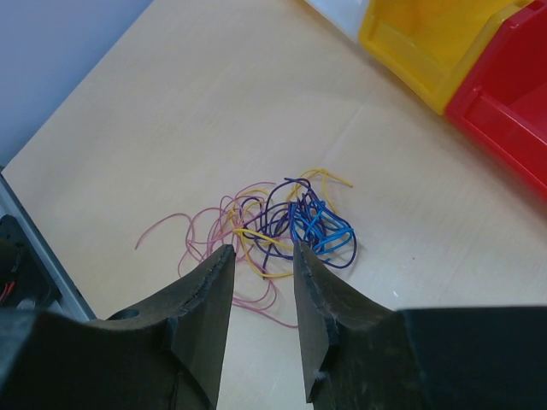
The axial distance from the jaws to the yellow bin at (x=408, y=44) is 18.5 cm.
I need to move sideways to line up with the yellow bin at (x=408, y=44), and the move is 11.1 cm to the right.
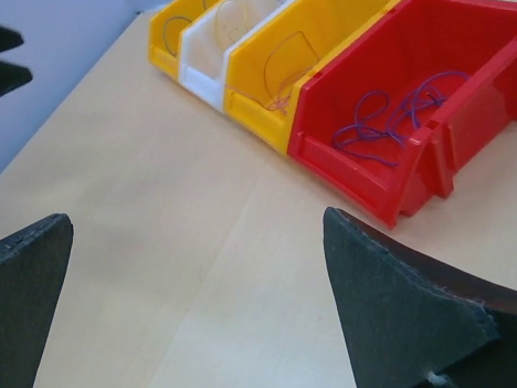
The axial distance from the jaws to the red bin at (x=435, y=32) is 24.5 cm.
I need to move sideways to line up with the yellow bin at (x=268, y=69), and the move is 7.3 cm to the right.
